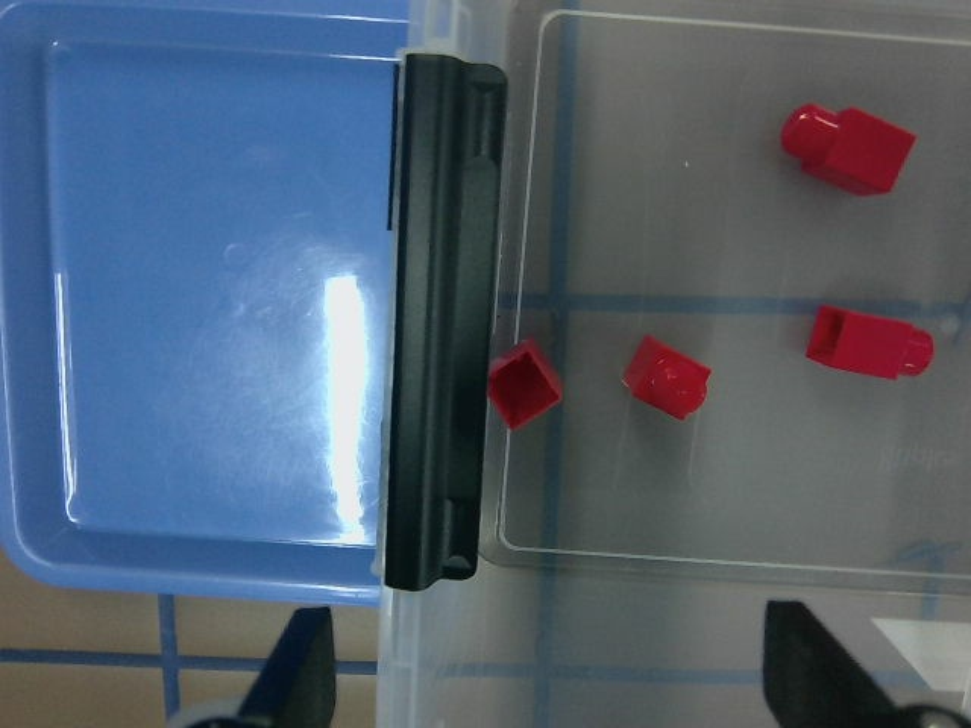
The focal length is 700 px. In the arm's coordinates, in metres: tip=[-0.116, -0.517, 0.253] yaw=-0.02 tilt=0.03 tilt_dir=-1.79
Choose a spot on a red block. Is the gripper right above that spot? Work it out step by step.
Red block: pixel (851, 147)
Spot straight below the gripper: (519, 426)
Gap right in the picture ≈ 0.168 m
Gap up in the picture ≈ 0.132 m
Picture right, in the arm's axes = (cos(yaw), sin(yaw)) = (cos(-0.02), sin(-0.02)) = (1.000, -0.020)
Picture up, in the arm's axes = (-sin(yaw), cos(yaw)) = (0.020, 1.000)
Move = gap right · picture right + gap up · picture up = 0.168 · (1.000, -0.020) + 0.132 · (0.020, 1.000) = (0.171, 0.129) m
Target = tip + move = (-0.116, -0.517) + (0.171, 0.129) = (0.055, -0.388) m
Length of the move = √(0.171² + 0.129²) = 0.214 m
Lined up (within 0.02 m)? 0.214 ≥ 0.02, so no
